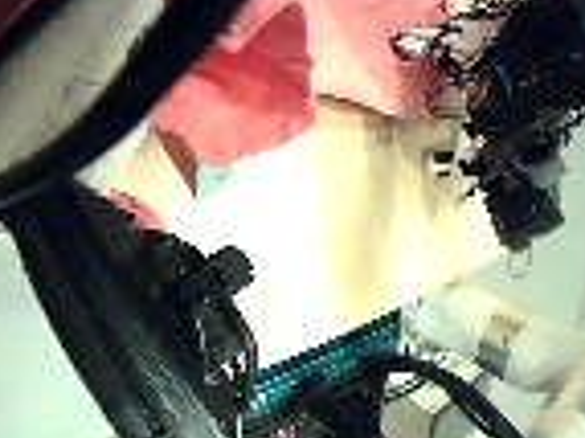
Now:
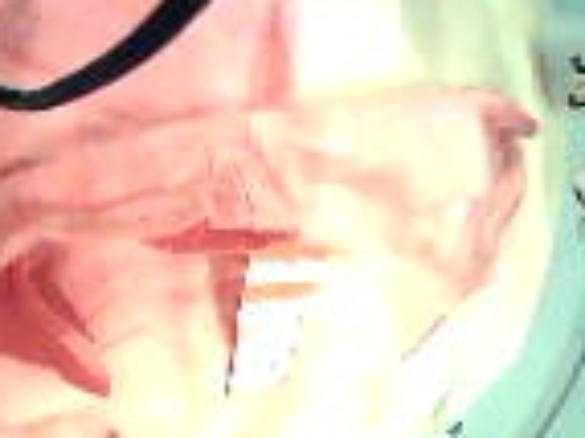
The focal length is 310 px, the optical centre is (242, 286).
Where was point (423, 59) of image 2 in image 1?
out of view
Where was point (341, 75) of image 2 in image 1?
out of view
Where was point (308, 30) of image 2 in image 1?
out of view
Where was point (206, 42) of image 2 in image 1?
out of view
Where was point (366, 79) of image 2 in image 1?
out of view
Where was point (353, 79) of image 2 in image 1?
out of view
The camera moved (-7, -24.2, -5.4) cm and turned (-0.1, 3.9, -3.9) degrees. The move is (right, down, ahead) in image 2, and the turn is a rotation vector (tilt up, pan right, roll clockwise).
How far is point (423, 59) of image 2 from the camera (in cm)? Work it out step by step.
In image 1: out of view, so can't triangulate
Depth by eye ≈ 18.0 cm
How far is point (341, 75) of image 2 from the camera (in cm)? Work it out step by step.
In image 1: out of view, so can't triangulate
Depth by eye ≈ 16.0 cm
